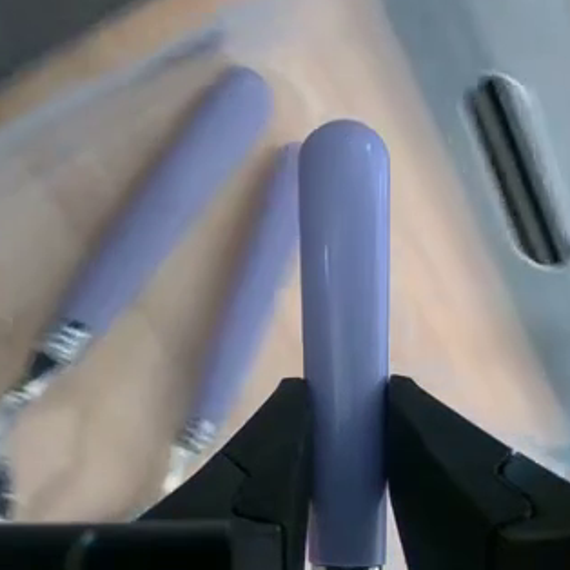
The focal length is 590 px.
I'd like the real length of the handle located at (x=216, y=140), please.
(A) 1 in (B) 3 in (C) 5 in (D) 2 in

(B) 3 in

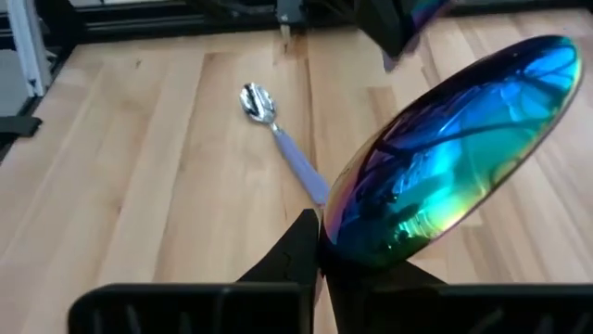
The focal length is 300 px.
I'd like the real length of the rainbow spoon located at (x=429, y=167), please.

3 in

